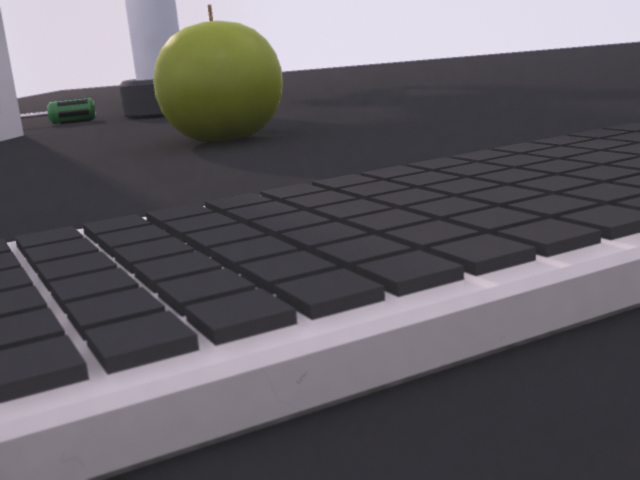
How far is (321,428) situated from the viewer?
0.452 ft

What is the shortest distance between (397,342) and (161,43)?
64.9cm

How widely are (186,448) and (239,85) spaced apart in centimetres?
37.9

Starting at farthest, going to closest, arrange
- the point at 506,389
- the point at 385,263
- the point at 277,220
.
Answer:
the point at 277,220 > the point at 385,263 > the point at 506,389

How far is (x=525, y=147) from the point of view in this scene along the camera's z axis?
0.297m

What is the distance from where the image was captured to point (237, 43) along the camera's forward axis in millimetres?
490

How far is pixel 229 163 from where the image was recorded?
0.437 m

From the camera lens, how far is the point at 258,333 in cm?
14.5

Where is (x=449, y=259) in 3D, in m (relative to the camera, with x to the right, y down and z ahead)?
(0.028, 0.004, 0.173)

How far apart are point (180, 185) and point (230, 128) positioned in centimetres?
12.7

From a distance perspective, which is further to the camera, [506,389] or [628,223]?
[628,223]

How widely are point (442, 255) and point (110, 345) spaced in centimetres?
7.4

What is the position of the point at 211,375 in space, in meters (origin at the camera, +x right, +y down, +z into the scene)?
(-0.018, 0.022, 0.132)

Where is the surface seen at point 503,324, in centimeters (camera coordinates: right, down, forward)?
(3.6, 1.7, 15.9)

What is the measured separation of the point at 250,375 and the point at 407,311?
3.3 cm

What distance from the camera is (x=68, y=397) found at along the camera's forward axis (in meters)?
0.126

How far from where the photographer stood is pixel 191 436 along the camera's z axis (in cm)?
13.2

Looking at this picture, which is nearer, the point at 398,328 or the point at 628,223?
the point at 398,328

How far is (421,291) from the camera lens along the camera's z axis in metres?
0.159

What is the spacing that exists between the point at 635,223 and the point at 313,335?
8.7cm

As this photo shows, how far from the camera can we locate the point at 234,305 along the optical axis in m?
0.152

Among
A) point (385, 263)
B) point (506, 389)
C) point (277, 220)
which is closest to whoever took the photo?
point (506, 389)
